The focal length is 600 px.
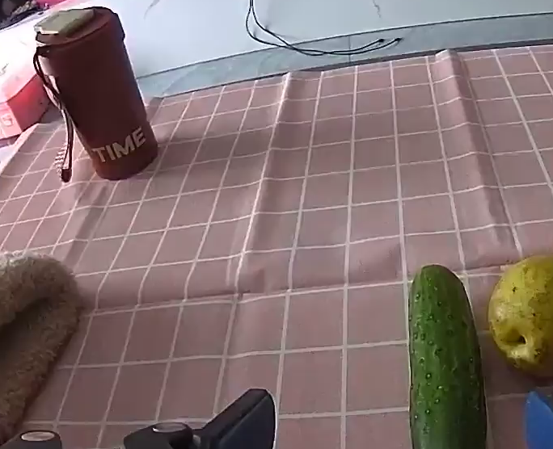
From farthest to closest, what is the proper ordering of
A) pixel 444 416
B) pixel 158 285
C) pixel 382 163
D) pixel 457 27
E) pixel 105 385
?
pixel 457 27 > pixel 382 163 > pixel 158 285 > pixel 105 385 > pixel 444 416

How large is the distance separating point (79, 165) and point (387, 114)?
32.4cm

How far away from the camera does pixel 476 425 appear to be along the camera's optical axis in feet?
0.842

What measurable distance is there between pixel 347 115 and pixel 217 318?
0.830 feet

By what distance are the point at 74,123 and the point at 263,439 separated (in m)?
0.475

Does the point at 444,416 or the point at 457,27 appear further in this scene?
the point at 457,27

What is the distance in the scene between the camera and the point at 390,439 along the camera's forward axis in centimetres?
29.3

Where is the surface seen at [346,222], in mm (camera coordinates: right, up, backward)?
(51, 2, -437)

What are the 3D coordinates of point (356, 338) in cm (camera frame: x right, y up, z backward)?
(4.6, -6.8, -35.0)

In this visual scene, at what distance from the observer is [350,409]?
1.028 ft

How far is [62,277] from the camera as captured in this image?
41.8 centimetres

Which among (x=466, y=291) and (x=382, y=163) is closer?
(x=466, y=291)

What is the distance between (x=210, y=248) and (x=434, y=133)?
212 mm

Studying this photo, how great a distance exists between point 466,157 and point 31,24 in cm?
176.7

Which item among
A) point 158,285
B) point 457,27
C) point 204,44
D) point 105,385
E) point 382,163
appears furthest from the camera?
point 204,44

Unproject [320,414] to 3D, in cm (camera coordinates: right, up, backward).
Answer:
(2.2, -10.3, -31.7)

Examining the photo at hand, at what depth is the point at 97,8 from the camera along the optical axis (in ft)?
1.736

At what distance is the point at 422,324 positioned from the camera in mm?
307

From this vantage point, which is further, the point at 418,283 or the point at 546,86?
the point at 546,86

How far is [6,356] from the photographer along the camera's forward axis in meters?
0.377

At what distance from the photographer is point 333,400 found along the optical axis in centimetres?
32.1

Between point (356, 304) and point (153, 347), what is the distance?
138mm

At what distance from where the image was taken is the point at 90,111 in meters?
0.531
